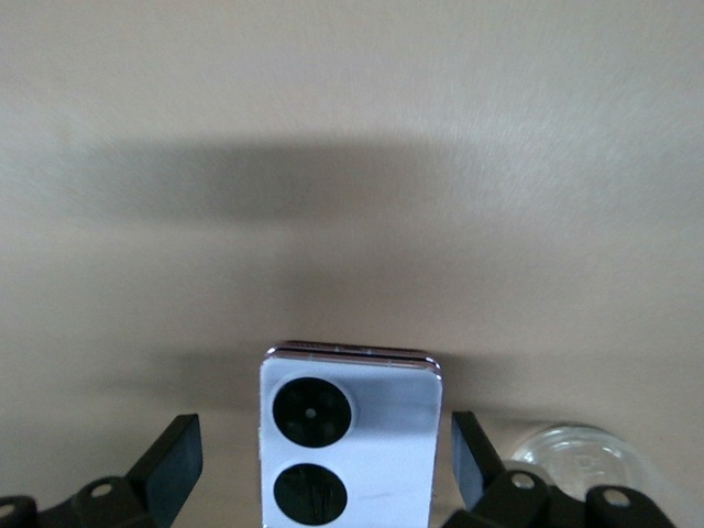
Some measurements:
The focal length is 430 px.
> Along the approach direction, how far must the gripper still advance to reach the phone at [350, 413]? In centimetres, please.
1.2 centimetres.
